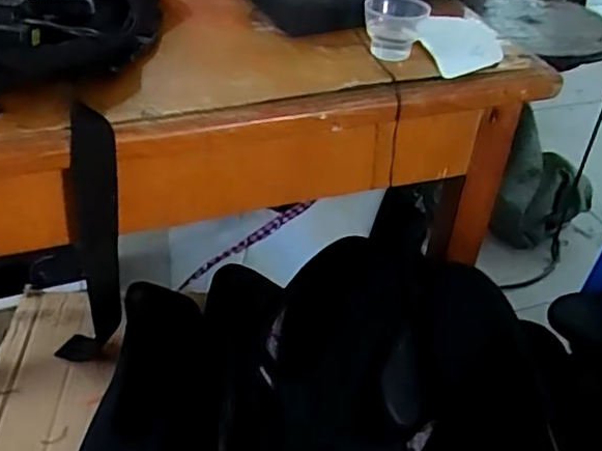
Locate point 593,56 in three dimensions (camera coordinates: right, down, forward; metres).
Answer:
(0.444, -0.257, 0.962)

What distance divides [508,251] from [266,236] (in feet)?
1.626

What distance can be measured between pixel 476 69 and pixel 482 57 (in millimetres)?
17

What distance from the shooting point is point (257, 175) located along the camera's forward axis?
53.1 centimetres

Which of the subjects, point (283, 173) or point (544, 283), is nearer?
point (283, 173)

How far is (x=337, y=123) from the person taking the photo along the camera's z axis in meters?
0.515

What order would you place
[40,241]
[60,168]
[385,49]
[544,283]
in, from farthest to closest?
[544,283] > [385,49] > [40,241] > [60,168]

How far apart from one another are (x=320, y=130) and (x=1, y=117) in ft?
0.795

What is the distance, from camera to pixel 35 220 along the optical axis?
48.4 cm

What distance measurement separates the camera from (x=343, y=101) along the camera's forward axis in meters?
0.512

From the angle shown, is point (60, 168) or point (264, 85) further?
point (264, 85)

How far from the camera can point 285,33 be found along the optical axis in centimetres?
58.4

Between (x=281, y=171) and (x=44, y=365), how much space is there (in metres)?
0.321

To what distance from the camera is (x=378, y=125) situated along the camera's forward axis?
0.533 metres

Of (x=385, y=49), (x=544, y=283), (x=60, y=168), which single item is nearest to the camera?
(x=60, y=168)

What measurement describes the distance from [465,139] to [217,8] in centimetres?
27.9

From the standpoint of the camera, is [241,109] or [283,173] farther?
[283,173]

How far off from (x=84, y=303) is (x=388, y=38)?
1.410ft

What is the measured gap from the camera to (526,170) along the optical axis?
1.247m

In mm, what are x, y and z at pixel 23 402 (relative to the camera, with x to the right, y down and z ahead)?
(-265, 169, 600)

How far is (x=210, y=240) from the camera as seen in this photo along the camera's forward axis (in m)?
1.128

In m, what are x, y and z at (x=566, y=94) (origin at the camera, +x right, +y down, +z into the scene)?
(0.713, -0.352, 1.703)

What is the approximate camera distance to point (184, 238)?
1.129m
